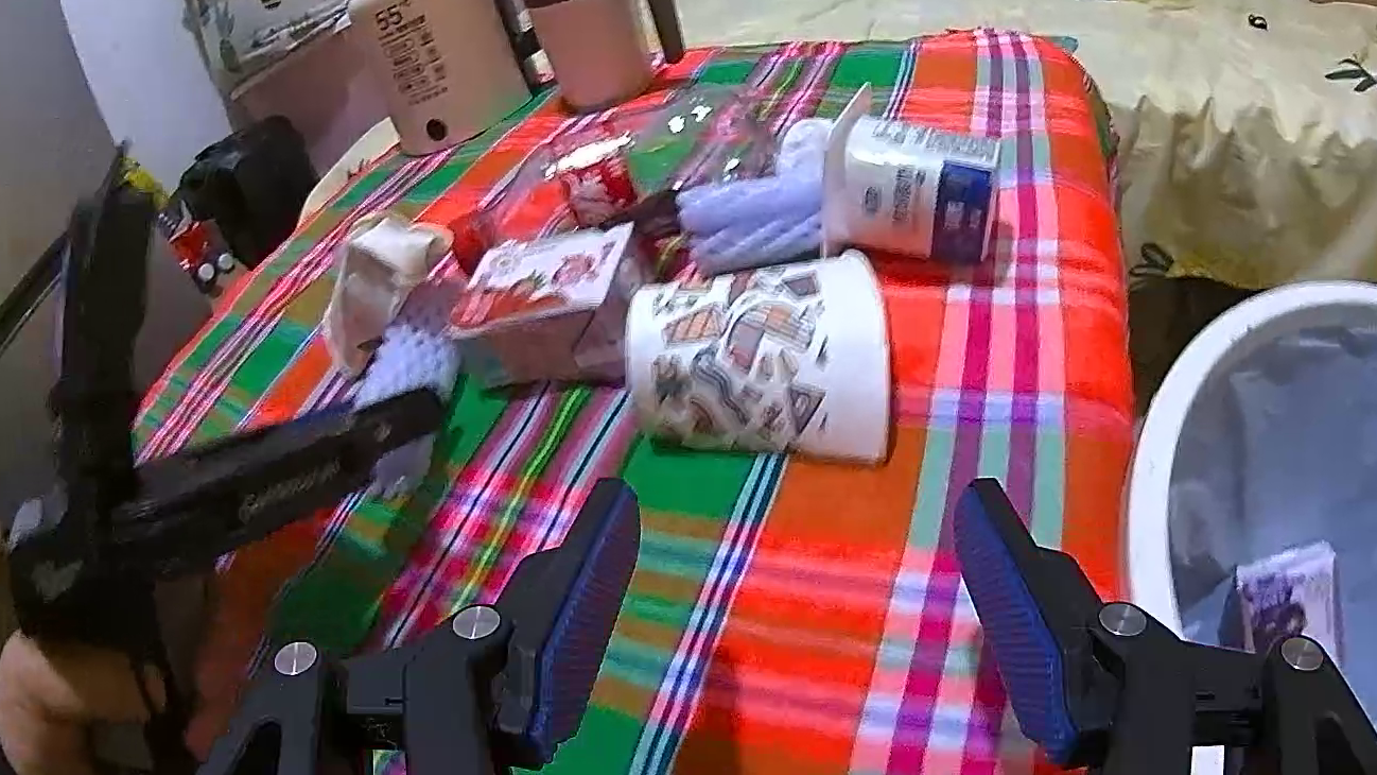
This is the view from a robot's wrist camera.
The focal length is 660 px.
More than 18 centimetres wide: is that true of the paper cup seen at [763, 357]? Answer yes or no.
No
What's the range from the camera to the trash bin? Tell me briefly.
Around 21.2 centimetres.
